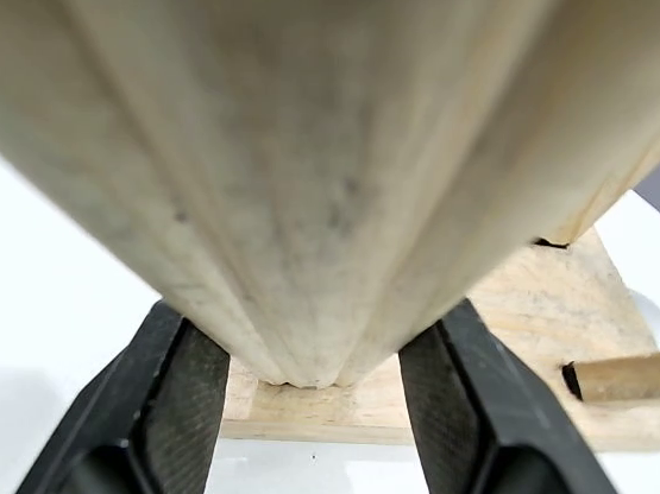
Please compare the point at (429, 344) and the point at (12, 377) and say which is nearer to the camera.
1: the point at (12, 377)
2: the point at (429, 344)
2
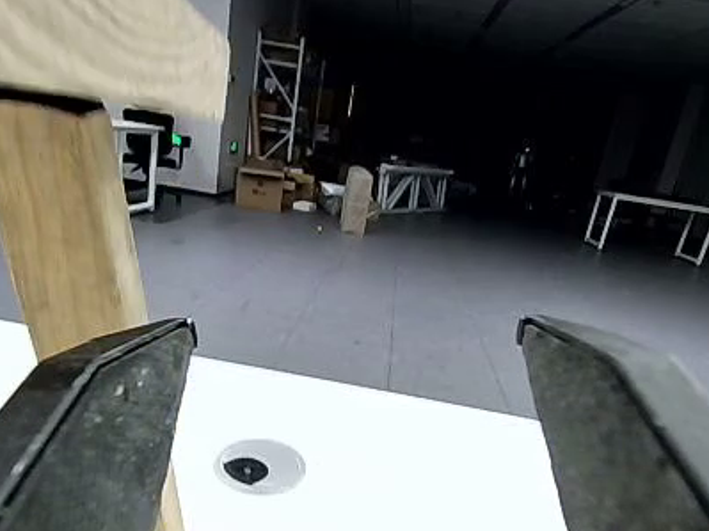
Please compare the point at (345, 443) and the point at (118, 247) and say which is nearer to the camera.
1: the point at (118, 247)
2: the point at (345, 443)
1
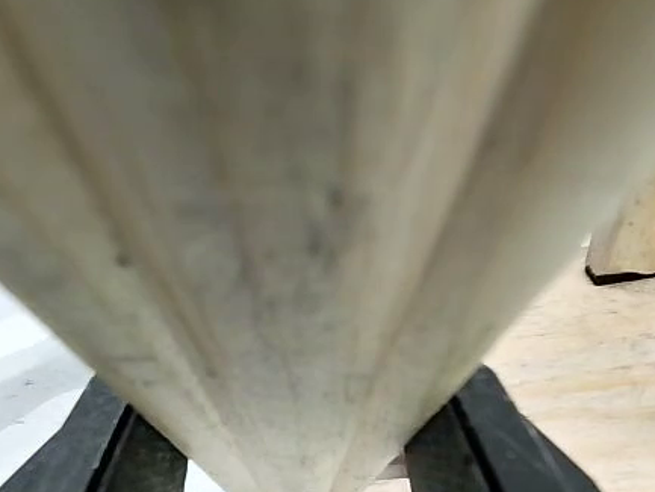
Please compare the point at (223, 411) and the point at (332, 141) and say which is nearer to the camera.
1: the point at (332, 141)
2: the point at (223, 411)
1
